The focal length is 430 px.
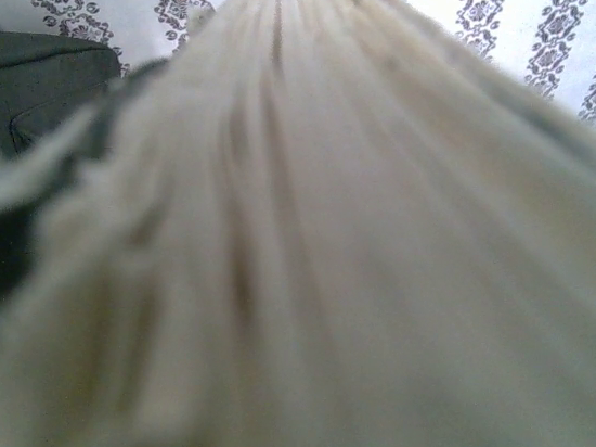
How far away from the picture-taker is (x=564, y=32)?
2.206ft

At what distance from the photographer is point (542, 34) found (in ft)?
2.186

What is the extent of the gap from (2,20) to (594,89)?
3.076ft

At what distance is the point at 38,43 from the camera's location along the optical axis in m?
0.340

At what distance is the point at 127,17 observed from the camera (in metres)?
0.522

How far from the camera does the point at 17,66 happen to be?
30.3 centimetres

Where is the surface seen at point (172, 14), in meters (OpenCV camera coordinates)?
(-0.160, -0.267, 0.532)

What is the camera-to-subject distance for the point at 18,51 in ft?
1.019

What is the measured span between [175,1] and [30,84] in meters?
0.273

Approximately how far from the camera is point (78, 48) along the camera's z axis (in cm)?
39.4

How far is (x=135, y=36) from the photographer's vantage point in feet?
1.780

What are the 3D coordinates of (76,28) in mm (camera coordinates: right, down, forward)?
(-279, -245, 518)

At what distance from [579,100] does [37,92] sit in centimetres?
87.3

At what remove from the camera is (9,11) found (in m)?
0.485

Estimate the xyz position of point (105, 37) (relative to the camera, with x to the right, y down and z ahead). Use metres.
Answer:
(-0.249, -0.240, 0.534)
